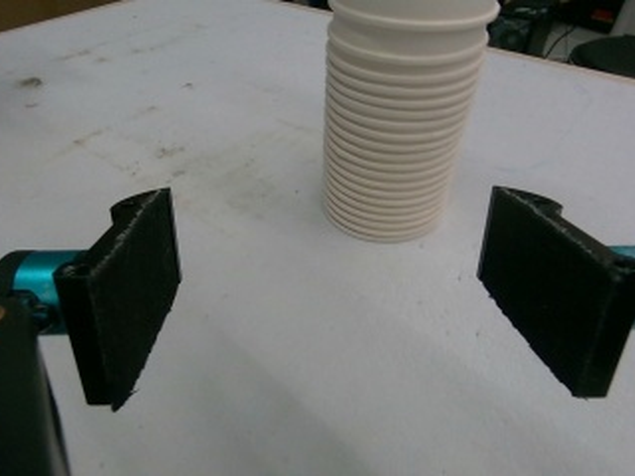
Question: So how far away from us is the spot at x=306, y=294 in this picture?
Answer: approx. 213 millimeters

Question: What's the range from the camera to the spot at x=350, y=54?
Answer: approx. 185 millimeters

Question: I want to know how far the spot at x=433, y=86 is from the camera.
Answer: approx. 183 millimeters

